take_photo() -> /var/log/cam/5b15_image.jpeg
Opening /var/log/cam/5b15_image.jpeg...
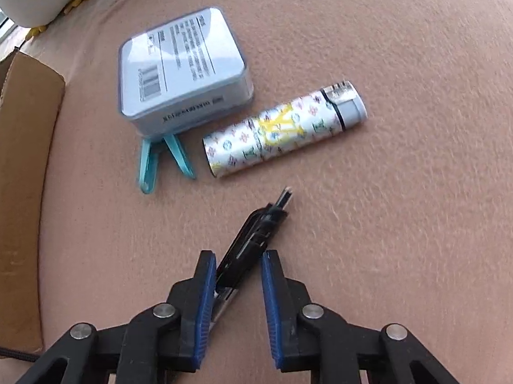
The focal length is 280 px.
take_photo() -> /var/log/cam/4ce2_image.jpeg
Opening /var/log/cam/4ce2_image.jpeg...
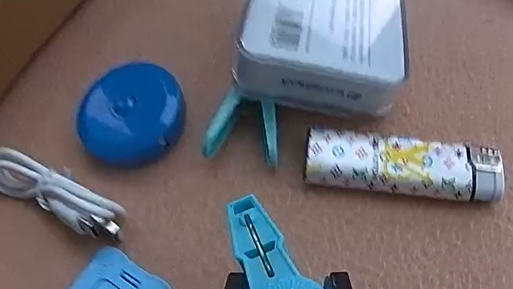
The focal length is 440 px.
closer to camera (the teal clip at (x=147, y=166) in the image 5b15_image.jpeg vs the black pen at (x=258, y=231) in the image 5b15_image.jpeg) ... the black pen
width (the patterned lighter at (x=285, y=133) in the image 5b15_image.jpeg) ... 2.4 cm
